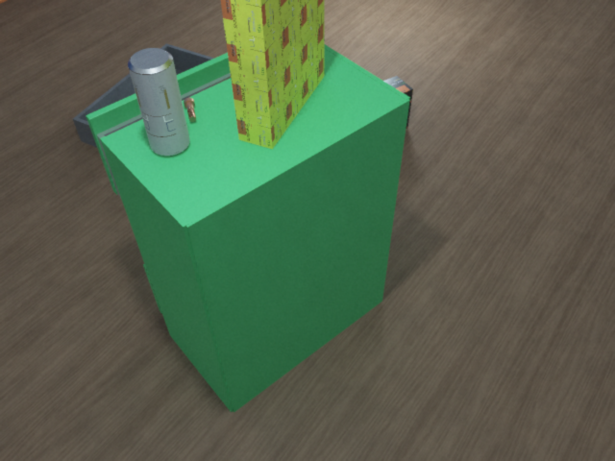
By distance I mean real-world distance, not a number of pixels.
Q1. Tell me the distance between pixel (448, 76) and pixel (417, 452). Reply in plain English.
A1. Roughly 1141 millimeters.

Q2. What is the Euclidean distance between pixel (150, 11) and the can at pixel (159, 101)? Reply in plain English.
A2. Roughly 1503 millimeters in a straight line.

Q3. Distance of the can at pixel (159, 101) from the lens? Reply in plain English.
A3. The depth is 725 millimeters.

Q4. Depth reading at pixel (448, 76)? Reply in plain English.
A4. The camera is 1776 millimeters from pixel (448, 76).

Q5. distance camera pixel (480, 22)
Reply in plain English.
A5. 1973 millimeters, roughly.

